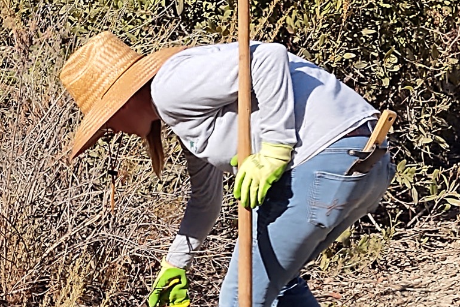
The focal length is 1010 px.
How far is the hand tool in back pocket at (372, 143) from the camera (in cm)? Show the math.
Endpoints: (396, 115), (346, 173)
Real size ≈ 21.6 cm
Size in the image = √((396 - 346)² + (173 - 115)²) = 77 px
Depth = focal length · real size / size in the image = 1010 · 21.6 / 77 = 283.3 cm
